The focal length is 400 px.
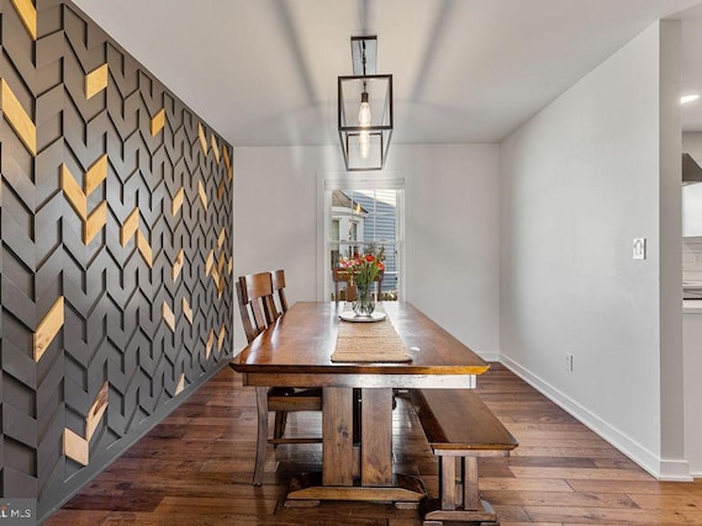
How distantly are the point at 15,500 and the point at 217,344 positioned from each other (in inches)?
94.1

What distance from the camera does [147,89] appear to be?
2643 millimetres

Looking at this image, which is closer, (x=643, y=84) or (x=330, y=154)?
(x=643, y=84)

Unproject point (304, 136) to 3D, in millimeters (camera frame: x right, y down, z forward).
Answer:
(-481, -1295, 4072)

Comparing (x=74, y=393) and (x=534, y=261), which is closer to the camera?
(x=74, y=393)

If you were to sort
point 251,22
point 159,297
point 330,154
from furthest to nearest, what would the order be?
1. point 330,154
2. point 159,297
3. point 251,22

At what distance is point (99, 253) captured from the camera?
211cm

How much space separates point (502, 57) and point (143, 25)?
6.93 ft

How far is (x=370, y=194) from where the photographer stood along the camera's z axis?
14.9ft

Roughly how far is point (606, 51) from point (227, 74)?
95.4 inches

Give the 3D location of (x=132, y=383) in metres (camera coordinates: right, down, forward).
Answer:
(-1.33, 0.74, 2.42)

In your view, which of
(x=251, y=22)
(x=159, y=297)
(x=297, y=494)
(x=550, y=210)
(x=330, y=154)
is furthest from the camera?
(x=330, y=154)

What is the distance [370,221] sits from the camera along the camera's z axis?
14.9 ft

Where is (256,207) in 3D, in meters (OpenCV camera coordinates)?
(-1.07, -0.62, 4.47)

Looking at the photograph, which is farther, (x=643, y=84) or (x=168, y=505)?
(x=643, y=84)

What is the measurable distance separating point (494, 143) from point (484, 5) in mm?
2549

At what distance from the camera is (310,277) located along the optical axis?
4.49 metres

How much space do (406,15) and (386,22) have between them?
0.12 metres

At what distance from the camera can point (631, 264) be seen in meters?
2.36

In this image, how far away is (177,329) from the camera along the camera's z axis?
3018 millimetres

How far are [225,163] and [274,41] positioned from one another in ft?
6.94

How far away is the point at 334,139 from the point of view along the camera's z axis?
4.19 metres

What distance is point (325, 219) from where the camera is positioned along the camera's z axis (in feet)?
14.7
